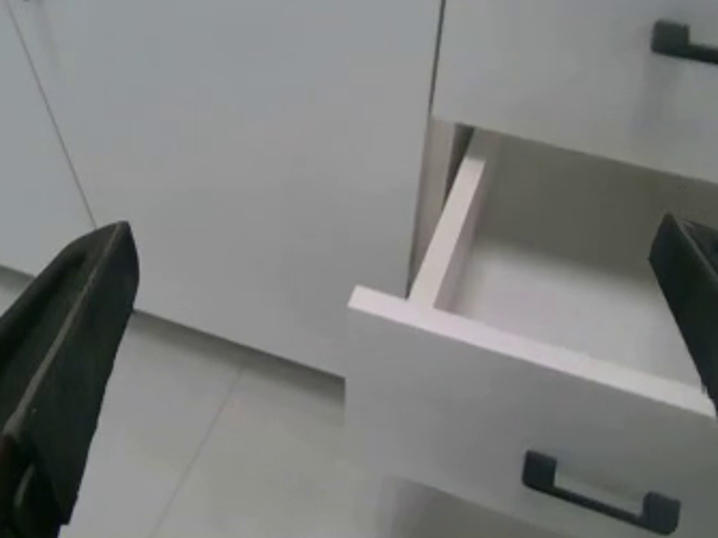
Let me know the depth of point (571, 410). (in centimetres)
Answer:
It's roughly 42.9 cm from the lens.
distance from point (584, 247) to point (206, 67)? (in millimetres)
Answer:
Estimated: 386 mm.
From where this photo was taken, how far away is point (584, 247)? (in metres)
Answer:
0.686 m from the camera.
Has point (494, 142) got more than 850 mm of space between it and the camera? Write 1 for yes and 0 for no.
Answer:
0
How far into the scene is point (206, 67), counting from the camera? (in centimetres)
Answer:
Looks like 56.9 cm.
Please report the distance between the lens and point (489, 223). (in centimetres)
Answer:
69.7 cm, roughly.
